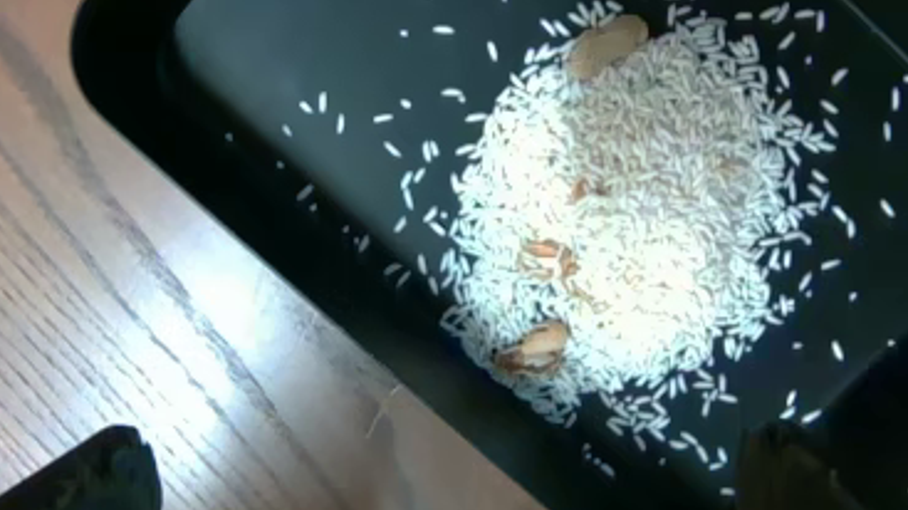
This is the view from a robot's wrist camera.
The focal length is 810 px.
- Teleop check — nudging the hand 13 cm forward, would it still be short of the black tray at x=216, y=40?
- Yep
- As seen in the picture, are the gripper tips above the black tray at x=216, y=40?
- Nope
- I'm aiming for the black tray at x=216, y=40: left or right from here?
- Left
